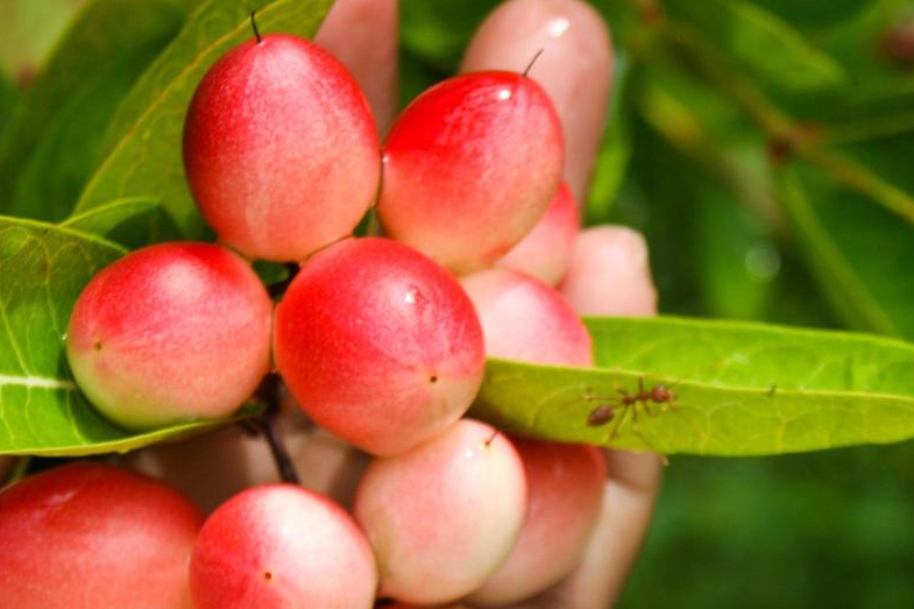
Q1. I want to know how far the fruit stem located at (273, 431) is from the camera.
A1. around 23.1 centimeters

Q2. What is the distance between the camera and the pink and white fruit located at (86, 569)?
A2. around 22.0 centimeters

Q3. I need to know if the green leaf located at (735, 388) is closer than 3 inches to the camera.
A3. nope

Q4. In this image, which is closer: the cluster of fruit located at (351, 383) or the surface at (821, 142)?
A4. the cluster of fruit located at (351, 383)

